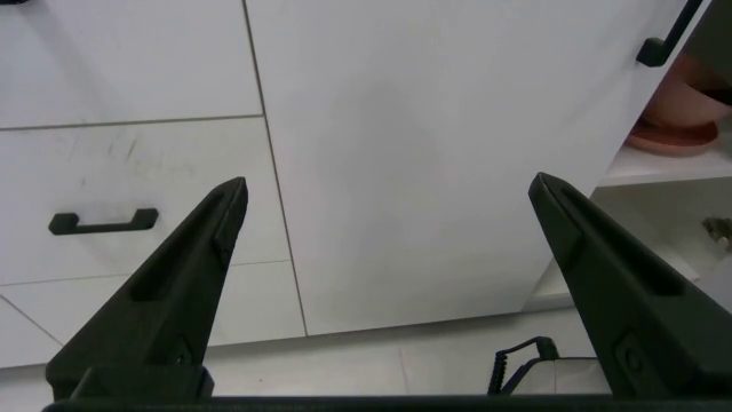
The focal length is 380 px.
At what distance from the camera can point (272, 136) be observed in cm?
34.3

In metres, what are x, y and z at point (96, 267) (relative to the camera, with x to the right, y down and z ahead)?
(-0.323, 0.067, 0.445)

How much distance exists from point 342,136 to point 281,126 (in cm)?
5.6

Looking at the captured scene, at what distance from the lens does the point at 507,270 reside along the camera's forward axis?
563 mm

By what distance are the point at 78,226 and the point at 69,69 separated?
0.545 ft

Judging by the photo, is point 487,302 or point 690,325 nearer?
point 690,325

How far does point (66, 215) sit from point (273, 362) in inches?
17.18

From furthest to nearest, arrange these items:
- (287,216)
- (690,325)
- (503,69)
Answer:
(287,216) > (503,69) > (690,325)

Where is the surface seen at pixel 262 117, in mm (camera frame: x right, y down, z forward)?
(-91, -81, 328)

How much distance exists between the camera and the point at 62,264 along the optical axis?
1.439ft

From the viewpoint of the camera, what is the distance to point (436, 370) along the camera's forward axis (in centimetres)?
69.4

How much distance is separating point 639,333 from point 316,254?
40.9 cm

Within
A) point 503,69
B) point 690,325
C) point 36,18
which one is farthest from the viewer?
point 503,69

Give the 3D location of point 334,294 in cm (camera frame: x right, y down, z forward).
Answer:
(-4.7, 12.0, 53.8)

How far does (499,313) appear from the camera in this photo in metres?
0.658

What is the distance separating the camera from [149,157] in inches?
13.51

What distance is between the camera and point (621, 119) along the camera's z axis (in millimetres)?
391

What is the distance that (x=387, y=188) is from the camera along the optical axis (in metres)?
0.408

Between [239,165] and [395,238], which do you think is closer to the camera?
[239,165]

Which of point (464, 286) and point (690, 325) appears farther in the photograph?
point (464, 286)

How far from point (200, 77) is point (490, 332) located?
67.8 cm

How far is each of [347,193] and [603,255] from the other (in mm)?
325

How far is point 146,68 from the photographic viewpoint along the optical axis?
11.33 inches
